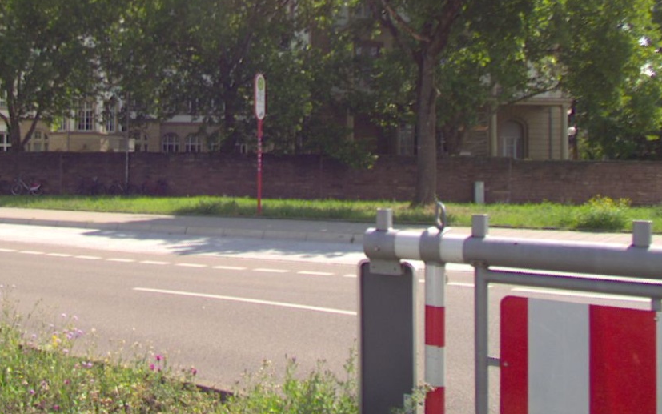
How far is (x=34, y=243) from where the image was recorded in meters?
15.8

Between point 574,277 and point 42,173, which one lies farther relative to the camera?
point 42,173

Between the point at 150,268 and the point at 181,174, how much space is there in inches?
1121

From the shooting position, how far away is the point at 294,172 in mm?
40018

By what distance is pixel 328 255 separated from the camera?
14145mm

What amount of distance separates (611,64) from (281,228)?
86.2 feet

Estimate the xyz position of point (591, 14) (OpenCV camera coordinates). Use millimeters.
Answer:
(11416, -8525, 39123)

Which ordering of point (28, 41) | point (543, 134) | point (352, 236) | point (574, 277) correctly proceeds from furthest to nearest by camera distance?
point (543, 134) → point (28, 41) → point (352, 236) → point (574, 277)

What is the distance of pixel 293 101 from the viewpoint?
3667 cm

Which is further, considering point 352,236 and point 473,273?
point 352,236

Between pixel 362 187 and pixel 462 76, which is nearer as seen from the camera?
pixel 462 76

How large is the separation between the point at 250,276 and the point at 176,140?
68079mm

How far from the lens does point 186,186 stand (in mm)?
39349

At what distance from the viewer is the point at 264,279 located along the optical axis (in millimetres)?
10113

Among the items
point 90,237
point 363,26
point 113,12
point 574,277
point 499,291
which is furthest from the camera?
point 363,26

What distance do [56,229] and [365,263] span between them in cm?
939

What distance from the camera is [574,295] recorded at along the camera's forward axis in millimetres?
9611

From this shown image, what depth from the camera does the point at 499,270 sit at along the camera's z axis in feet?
40.5

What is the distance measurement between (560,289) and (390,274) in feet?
7.15

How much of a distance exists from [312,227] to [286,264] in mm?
5365

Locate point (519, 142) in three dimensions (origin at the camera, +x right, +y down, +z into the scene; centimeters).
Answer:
(1197, -420, 5646)

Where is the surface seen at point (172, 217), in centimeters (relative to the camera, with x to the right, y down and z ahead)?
(-415, 31, 2086)

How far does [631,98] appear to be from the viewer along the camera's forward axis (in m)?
39.4
